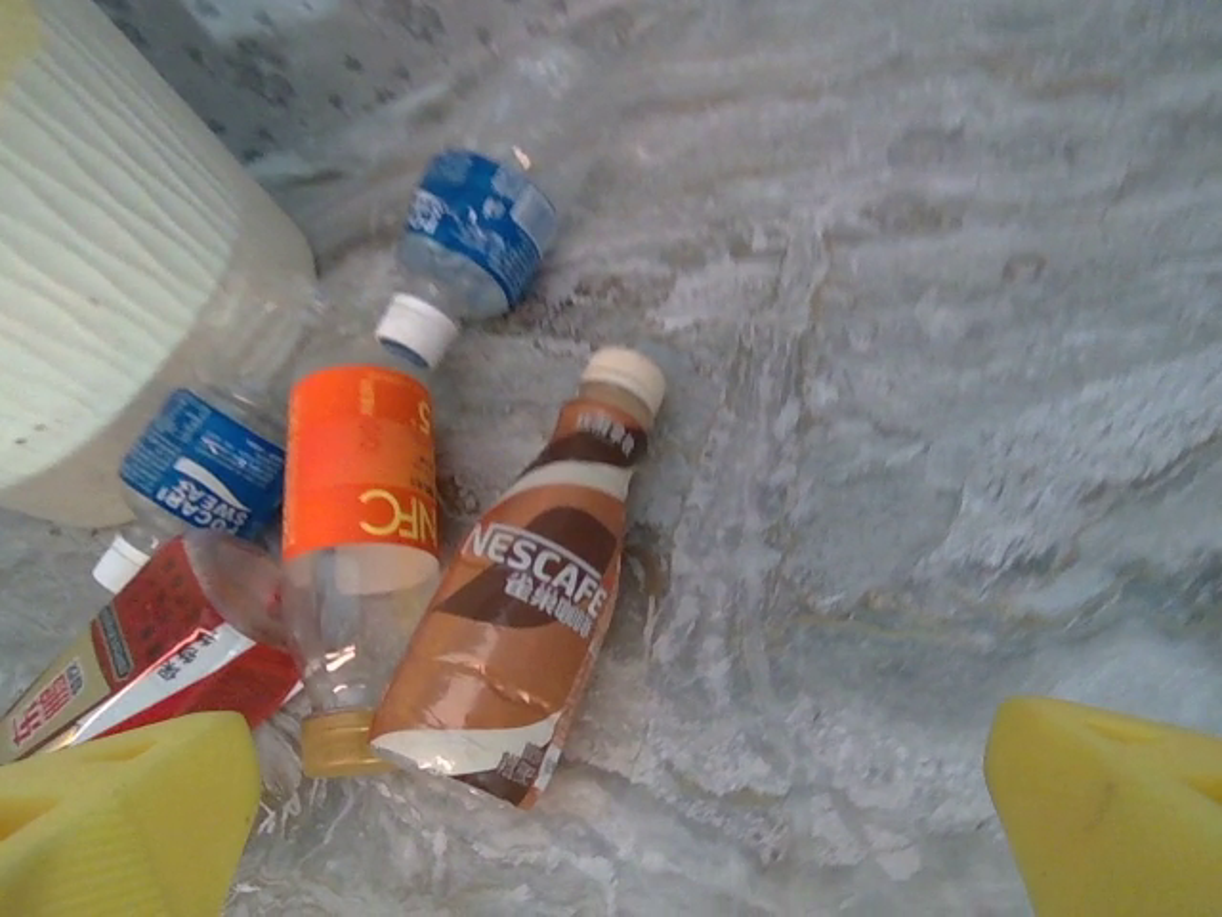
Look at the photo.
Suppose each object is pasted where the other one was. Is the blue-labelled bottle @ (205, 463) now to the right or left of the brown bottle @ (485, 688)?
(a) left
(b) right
b
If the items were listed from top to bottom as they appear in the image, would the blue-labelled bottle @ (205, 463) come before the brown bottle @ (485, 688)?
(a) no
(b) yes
b
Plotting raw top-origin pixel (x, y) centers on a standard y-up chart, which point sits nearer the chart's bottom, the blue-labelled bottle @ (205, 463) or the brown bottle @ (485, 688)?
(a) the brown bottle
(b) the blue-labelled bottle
b
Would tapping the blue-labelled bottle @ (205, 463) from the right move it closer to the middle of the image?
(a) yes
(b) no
b
